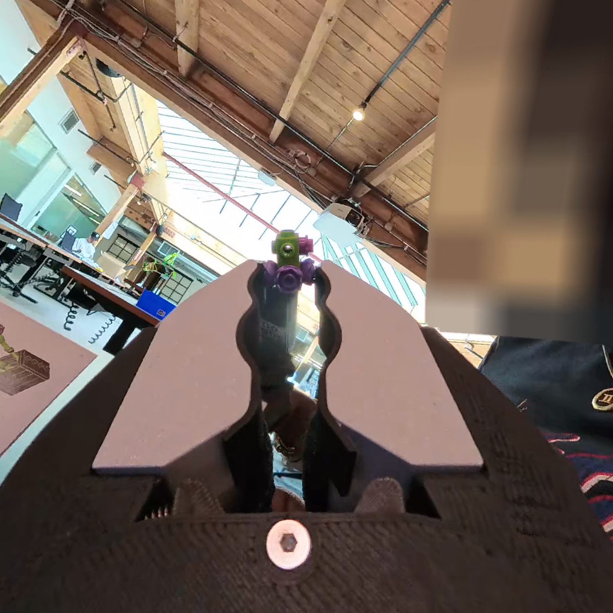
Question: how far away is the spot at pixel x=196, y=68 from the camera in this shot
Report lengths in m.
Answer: 4.141 meters

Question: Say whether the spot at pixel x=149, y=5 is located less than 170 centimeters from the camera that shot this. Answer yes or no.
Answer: No

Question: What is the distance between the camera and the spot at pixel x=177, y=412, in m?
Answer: 0.072 meters

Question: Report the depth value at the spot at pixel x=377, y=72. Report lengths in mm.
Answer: 3103 millimeters

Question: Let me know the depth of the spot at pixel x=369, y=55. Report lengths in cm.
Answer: 301.3 centimeters

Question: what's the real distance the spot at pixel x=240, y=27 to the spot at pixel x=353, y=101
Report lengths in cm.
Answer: 130.5 centimeters

